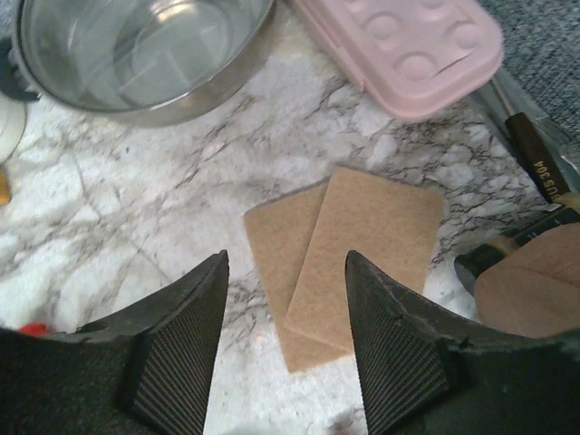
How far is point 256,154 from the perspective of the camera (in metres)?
0.36

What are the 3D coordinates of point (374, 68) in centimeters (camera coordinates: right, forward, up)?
(6.8, 29.2, 12.5)

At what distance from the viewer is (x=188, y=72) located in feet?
1.31

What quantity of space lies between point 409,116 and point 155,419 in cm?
28.5

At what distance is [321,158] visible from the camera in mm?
346

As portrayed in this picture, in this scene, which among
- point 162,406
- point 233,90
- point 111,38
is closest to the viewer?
point 162,406

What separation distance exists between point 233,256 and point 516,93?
0.34 meters

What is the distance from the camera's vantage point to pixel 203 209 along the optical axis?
1.166 ft

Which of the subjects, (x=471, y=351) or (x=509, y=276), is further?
(x=509, y=276)

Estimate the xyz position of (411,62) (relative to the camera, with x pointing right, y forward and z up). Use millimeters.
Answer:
(97, 286, 128)

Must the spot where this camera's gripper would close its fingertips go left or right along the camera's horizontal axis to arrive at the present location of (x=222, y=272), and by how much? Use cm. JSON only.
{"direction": "left", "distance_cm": 2.1}

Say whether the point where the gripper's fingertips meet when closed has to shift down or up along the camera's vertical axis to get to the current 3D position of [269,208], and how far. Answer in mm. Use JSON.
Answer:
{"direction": "up", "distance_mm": 28}

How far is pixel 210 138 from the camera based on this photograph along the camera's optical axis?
0.37m

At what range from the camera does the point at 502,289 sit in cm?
18.4

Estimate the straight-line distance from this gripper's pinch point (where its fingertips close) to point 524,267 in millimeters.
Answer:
108

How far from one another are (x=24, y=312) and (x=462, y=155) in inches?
18.18

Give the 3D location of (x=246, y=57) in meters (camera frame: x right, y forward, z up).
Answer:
(-0.040, 0.317, 0.145)

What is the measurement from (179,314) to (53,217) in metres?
0.38

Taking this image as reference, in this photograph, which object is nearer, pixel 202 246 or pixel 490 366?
pixel 490 366

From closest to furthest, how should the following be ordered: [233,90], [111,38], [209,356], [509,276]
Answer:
[209,356]
[509,276]
[233,90]
[111,38]

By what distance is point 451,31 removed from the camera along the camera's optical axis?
0.29 meters

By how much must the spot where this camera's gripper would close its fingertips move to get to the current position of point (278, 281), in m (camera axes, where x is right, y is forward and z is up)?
(-0.006, 0.171, -0.037)

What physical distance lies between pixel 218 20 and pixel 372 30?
0.20m

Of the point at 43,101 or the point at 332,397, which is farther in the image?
the point at 43,101

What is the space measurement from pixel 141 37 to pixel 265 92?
0.584 feet

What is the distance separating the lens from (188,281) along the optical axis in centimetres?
10.8

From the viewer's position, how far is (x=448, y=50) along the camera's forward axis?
283mm
